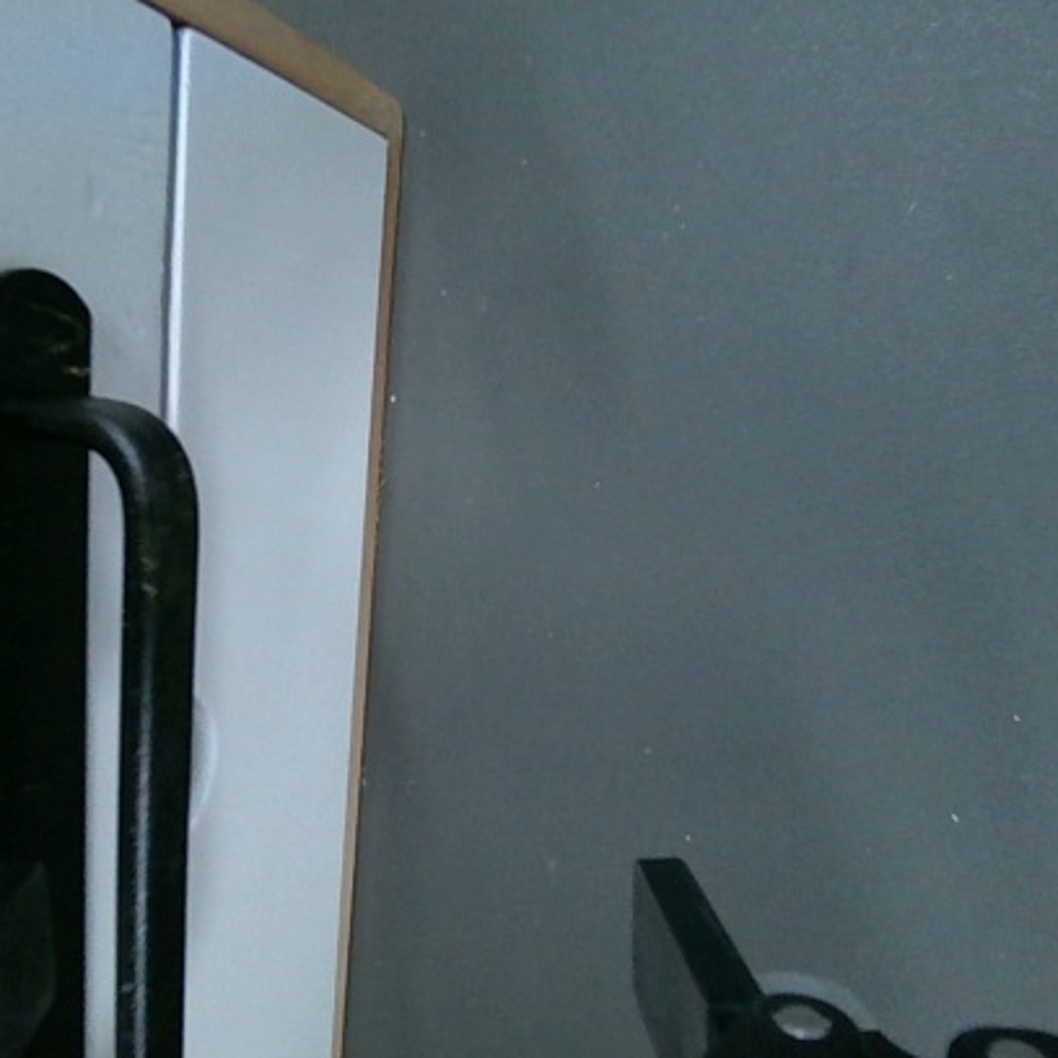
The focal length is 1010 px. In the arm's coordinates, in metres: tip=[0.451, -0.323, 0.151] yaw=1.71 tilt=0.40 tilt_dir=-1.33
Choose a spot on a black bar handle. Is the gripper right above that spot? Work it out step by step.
Black bar handle: pixel (154, 745)
Going straight down, the gripper lands at: (574, 686)
Gap right in the picture: about -0.032 m
Gap up in the picture: about 0.029 m (as if seen from straight overhead; perspective puts the point's pixel below the landing spot)
Picture right, in the arm's axes = (cos(yaw), sin(yaw)) = (cos(1.71), sin(1.71)) = (-0.139, 0.990)
Picture up, in the arm's axes = (-sin(yaw), cos(yaw)) = (-0.990, -0.139)
Move = gap right * picture right + gap up * picture up = -0.032 * (-0.139, 0.990) + 0.029 * (-0.990, -0.139) = (-0.024, -0.036) m
New position = tip + move = (0.451, -0.323) + (-0.024, -0.036) = (0.427, -0.359) m
Length of the move = sqrt((-0.024)^2 + (-0.036)^2) = 0.043 m
Lined up (within 0.02 m)? 0.043 >= 0.02, so no
